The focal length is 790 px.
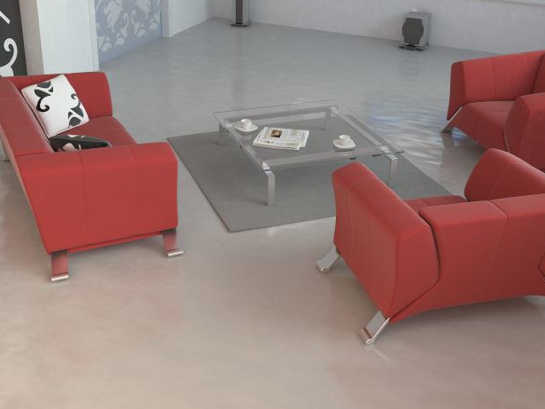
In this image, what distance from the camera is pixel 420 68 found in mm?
8441

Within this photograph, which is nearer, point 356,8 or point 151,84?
point 151,84

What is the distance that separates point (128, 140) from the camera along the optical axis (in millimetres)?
5467

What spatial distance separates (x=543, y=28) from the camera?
28.6ft

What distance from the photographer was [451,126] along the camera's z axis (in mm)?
6637

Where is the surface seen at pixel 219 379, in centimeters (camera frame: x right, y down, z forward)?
(-26, 85, 385)

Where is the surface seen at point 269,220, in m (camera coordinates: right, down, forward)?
(-0.02, 0.11, 5.29)

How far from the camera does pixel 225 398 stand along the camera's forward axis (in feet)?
12.2

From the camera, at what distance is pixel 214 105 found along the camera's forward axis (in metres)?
7.30

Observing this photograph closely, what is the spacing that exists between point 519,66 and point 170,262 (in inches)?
136

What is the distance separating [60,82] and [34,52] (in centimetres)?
163

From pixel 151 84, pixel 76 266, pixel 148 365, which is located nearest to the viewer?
pixel 148 365

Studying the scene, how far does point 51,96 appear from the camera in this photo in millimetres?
5548

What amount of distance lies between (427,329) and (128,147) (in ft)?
6.52

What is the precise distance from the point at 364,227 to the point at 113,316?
1442 millimetres

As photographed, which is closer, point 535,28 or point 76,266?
point 76,266

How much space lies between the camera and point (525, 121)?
5.58 meters

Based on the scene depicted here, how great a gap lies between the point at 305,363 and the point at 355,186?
0.98m

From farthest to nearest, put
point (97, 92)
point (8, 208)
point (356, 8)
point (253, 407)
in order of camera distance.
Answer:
point (356, 8)
point (97, 92)
point (8, 208)
point (253, 407)

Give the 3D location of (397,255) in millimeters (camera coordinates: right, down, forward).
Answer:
(602, 247, 3830)

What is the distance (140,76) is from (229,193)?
2.87m

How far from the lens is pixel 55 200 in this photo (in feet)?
14.6

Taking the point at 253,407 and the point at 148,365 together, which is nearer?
the point at 253,407
